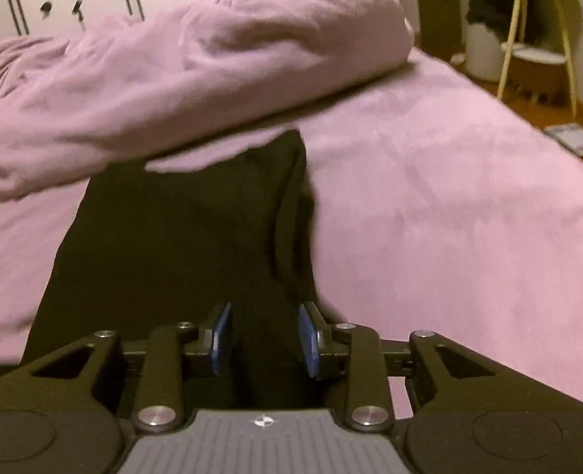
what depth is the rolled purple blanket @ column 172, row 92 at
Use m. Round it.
It's 0.41 meters away.
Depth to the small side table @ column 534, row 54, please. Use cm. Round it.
Roughly 136 centimeters from the viewpoint.
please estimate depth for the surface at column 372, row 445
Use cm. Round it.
Around 5 centimeters.
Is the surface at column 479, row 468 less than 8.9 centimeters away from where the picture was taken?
Yes
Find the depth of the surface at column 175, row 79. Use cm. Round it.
42 centimeters from the camera.
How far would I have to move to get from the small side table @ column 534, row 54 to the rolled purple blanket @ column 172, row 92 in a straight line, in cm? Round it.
Looks like 186 centimeters.
